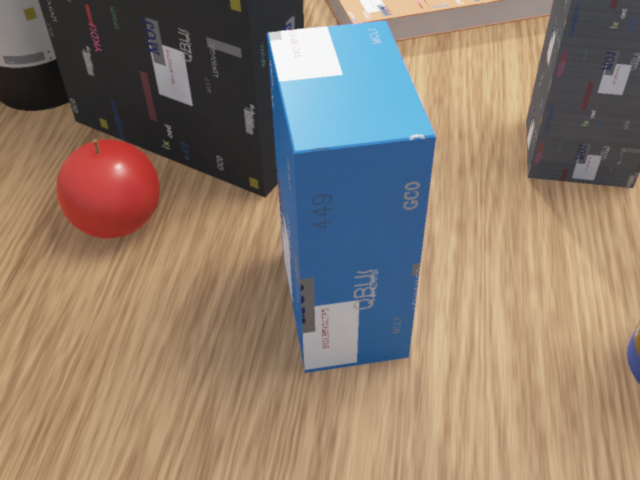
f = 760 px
i need the depth for the box @ <350, 190>
Answer: 33.0 centimeters
Distance, the spot at pixel <231, 447> to the box @ <350, 190>?
Answer: 15.6 centimeters
Is it the spot at pixel <599, 130> or the spot at pixel <231, 447> that's farther from the camera?
Answer: The spot at pixel <599, 130>
Is it the case that the spot at pixel <309, 304> lies farther from the camera than the spot at pixel <227, 179>?
Answer: Nope
How far is the spot at pixel <623, 153> from where the picture was taken?
Answer: 50.6 centimeters
The spot at pixel <314, 260> — depth?
Answer: 35.9 centimeters
